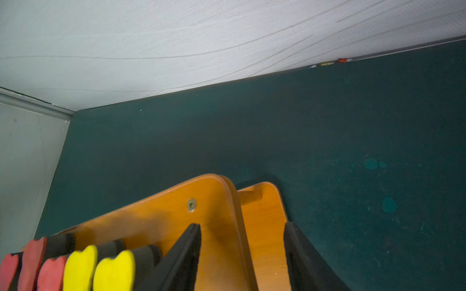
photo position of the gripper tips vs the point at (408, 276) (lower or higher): higher
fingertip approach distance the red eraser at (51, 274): 1 centimetre
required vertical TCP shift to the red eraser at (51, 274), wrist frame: down 6 centimetres
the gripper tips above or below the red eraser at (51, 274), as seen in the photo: above
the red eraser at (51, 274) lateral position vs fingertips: left 15 centimetres
